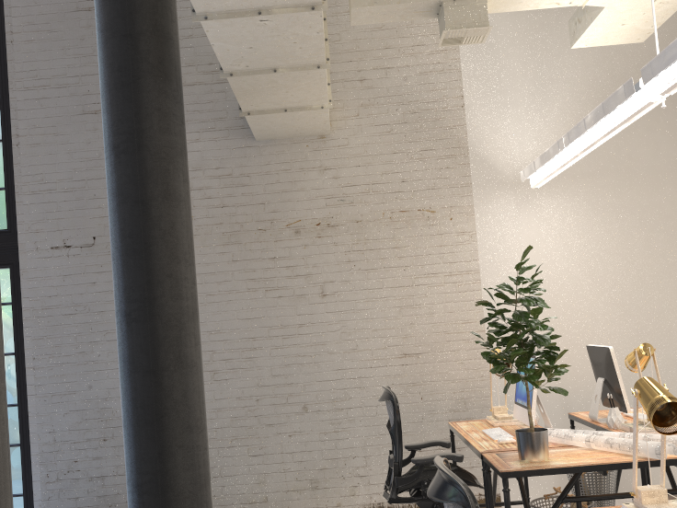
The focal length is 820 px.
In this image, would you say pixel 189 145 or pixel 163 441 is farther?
pixel 189 145

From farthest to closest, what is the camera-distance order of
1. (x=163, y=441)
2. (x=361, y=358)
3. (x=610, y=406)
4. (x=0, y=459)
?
(x=361, y=358) → (x=610, y=406) → (x=163, y=441) → (x=0, y=459)

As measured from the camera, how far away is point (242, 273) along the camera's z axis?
6406mm

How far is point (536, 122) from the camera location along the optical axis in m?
6.50

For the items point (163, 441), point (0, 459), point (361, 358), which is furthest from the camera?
point (361, 358)

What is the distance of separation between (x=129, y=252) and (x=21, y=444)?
2545mm

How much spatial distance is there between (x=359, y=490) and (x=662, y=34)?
169 inches

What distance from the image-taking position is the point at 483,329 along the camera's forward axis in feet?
20.9

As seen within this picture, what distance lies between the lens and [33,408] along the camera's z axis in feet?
20.8

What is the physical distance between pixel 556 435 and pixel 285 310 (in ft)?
8.41

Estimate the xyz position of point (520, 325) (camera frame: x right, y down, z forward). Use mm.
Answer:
(902, 355, 4062)

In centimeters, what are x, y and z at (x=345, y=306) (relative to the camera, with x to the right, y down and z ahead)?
(5, 42, 638)

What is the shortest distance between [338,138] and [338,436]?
2.34 meters

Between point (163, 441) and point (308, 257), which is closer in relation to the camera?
point (163, 441)

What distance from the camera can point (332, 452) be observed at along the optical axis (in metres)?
6.29

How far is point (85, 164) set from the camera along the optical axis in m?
6.49

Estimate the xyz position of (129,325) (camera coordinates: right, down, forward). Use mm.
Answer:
(-1290, 439, 4989)

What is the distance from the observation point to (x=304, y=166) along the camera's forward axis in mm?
6480

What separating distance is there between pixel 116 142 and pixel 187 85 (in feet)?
5.25

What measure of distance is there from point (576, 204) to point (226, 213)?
2.75 m

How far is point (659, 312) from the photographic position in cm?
637

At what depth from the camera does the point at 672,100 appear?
6509 mm
